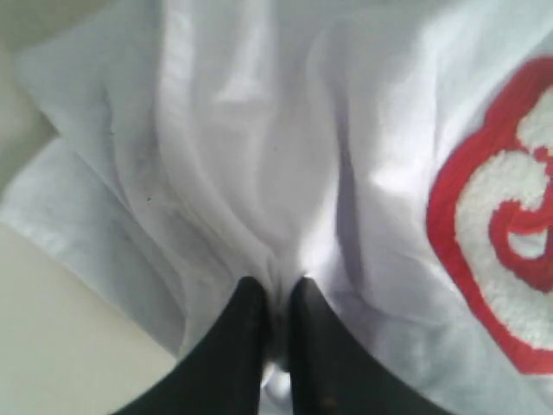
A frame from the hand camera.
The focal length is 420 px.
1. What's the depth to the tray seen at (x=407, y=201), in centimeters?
Not visible
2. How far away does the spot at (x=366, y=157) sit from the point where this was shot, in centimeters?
14.0 centimeters
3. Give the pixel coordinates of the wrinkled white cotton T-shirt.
(x=258, y=129)
